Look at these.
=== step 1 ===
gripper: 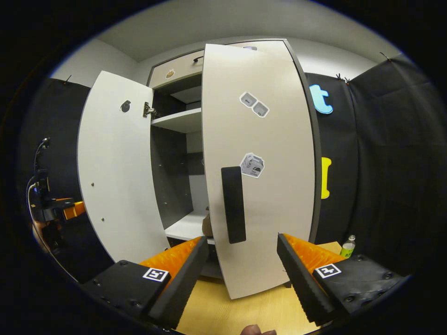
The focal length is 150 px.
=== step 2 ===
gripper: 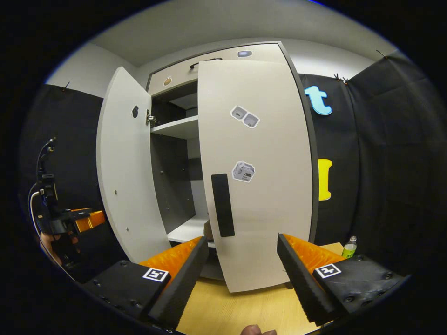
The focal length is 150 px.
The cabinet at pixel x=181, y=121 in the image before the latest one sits 473 millimetres from the camera.
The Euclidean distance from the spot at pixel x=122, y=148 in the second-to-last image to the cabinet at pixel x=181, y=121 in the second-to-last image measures 224 millimetres.
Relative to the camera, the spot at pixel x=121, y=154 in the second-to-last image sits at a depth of 331 millimetres.
